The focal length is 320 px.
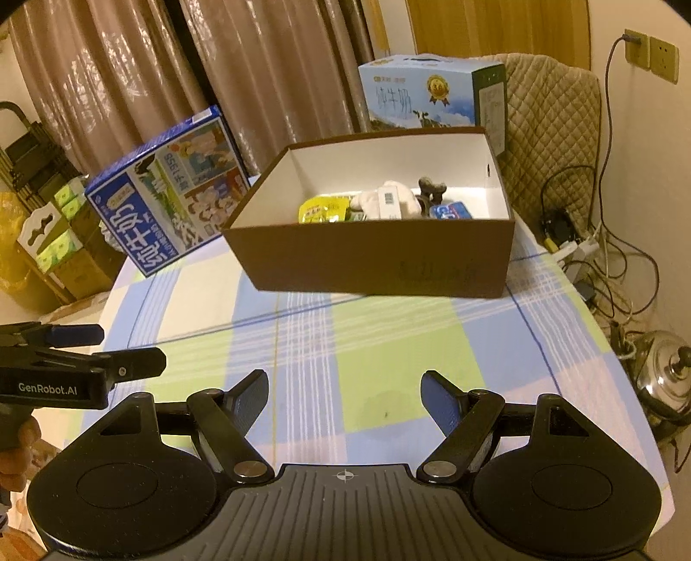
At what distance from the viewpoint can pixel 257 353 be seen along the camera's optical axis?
0.40 meters

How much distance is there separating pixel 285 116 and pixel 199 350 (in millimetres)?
1352

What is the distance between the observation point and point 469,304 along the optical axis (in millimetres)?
369

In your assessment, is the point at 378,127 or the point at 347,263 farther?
the point at 378,127

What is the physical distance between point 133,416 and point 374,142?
0.52m

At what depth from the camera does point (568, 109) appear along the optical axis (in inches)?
22.10

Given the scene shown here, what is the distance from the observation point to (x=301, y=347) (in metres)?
0.39

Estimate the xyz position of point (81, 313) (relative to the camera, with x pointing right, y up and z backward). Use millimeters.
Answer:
(-1143, -67, -1058)

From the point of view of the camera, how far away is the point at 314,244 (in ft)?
1.19

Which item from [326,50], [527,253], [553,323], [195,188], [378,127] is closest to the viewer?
[553,323]

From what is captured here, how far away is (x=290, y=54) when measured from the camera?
46.22 inches

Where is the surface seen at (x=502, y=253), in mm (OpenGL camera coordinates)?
(163, 47, -307)

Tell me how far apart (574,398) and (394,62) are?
0.64 meters

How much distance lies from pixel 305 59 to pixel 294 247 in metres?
1.34

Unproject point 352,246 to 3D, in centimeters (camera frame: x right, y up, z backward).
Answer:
(0.8, 5.6, -35.2)

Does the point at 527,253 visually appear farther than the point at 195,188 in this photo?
No

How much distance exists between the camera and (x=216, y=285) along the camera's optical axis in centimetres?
50.2

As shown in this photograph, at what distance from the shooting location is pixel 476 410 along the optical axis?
0.08 m

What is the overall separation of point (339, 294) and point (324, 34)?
4.234 feet

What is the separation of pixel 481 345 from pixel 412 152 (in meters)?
0.33

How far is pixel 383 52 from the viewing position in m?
0.90

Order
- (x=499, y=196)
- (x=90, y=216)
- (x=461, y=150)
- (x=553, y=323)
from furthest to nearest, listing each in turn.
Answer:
(x=90, y=216)
(x=461, y=150)
(x=499, y=196)
(x=553, y=323)

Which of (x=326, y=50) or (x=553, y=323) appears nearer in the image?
(x=553, y=323)
